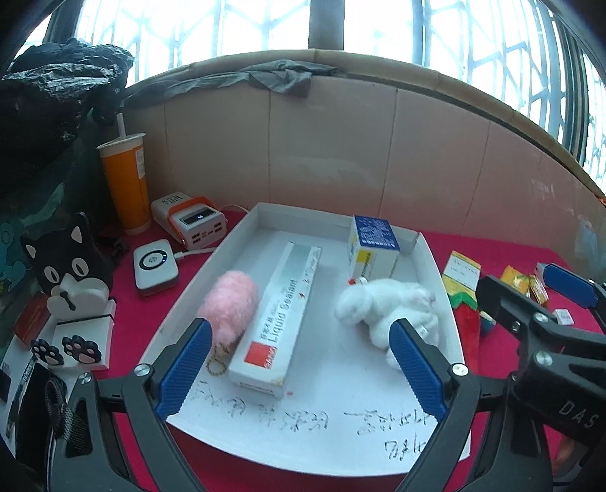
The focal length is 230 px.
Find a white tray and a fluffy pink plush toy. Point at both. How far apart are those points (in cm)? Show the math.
White tray: pixel (350, 416), depth ≈ 15.2 cm
Fluffy pink plush toy: pixel (230, 304), depth ≈ 16.7 cm
Gap in the image plane ≈ 13.0 cm
Depth gap = 16.7 − 15.2 = 1.5 cm
Total distance = √(gap in the image plane² + depth gap²) = √(13.0² + 1.5²) = 13.1 cm
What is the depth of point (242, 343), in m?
0.17
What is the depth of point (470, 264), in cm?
28.9
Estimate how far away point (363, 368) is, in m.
0.19
